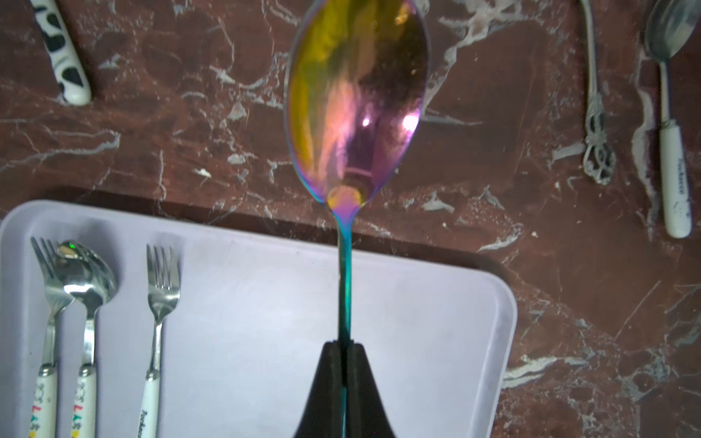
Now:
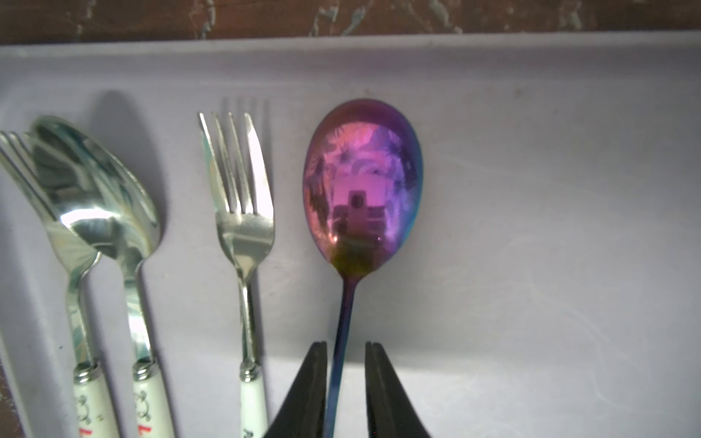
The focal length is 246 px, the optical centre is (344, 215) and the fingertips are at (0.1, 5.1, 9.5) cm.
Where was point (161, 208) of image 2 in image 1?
[118, 280]
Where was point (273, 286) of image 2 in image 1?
[174, 327]
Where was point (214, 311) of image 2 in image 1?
[138, 338]
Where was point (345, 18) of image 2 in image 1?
[226, 208]
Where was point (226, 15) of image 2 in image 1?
[171, 196]
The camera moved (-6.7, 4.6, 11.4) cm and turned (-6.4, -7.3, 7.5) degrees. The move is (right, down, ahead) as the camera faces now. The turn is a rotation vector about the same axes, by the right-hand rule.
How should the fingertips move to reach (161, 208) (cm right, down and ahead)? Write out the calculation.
Match in image 1: (118, 280)
Lens distortion: small, but non-square pixels can throw off triangulation
Depth: about 9.9 cm
Right of the camera = (x - centre x) * depth / focal length = (161 - 344) * 9.9 / 246 = -7.4 cm
Down from the camera = (y - centre y) * depth / focal length = (208 - 215) * 9.9 / 246 = -0.3 cm
From the fingertips = (right, down, depth) - fingertips = (-7.4, -0.3, 9.9) - (0.1, 5.1, 9.5) = (-7.5, -5.4, 0.4) cm
Between the fingers? no
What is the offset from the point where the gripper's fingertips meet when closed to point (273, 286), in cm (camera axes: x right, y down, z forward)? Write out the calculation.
Match in image 1: (174, 327)
Lens distortion: small
With the camera's turn undone = (174, 327) rotated by (6.4, 7.3, -7.5) degrees = (235, 306)
Disparity in x = 235 - 273 = -38 px
Pixels from centre = 235 - 344 = -109 px
Depth = (focal length * move right - pixels from centre * move ahead) / disparity = (246 * (-6.7) - (-109) * 11.4) / (-38) = (-1648.2 - (-1242.6)) / (-38) = -405.6 / (-38) = 10.7 cm
Right of the camera: about -3.1 cm
Down from the camera: about 2.9 cm
From the fingertips = (right, down, depth) - fingertips = (-3.1, 2.9, 10.7) - (0.1, 5.1, 9.5) = (-3.2, -2.2, 1.2) cm
Between the fingers? no
